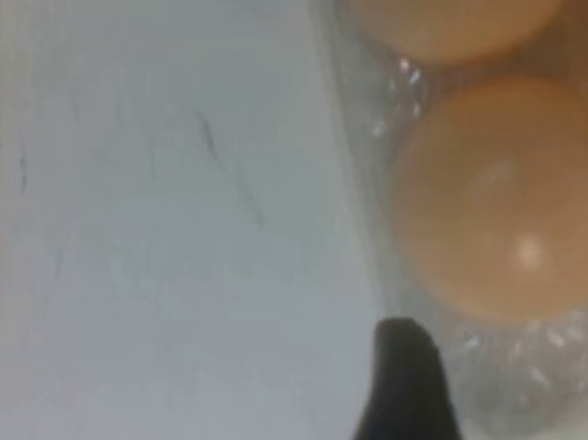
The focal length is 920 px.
Which sits closer to the camera, the egg @ (516, 200) or the spot at pixel (92, 313), in this frame?
egg @ (516, 200)
How far are the spot at pixel (132, 66) and the spot at pixel (344, 172) from each other in centimetres?
5.4
How far away does the spot at pixel (145, 177) sit from the point where this was shot in centimetres?
21.3
What is the depth value of the spot at pixel (344, 172) in centimetres?
21.4
